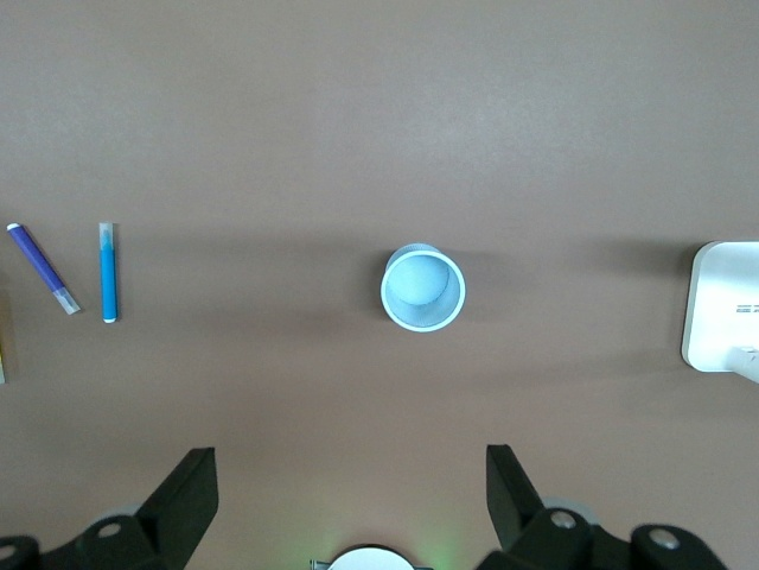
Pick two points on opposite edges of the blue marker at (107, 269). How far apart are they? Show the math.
Physical span ≈ 13.0 cm
Edges: (105, 222), (110, 322)
Span in pixels = √((110 - 105)² + (322 - 222)²) = 100 px
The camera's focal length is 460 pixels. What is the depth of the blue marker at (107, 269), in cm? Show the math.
Distance from the camera = focal length · physical span / span in pixels = 460 · 13.0 / 100 = 59.8 cm
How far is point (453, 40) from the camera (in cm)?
52.0
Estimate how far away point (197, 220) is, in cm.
57.7
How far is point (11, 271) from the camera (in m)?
0.60
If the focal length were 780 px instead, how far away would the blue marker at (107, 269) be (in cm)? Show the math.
Distance from the camera = focal length · physical span / span in pixels = 780 · 13.0 / 100 = 101.4 cm
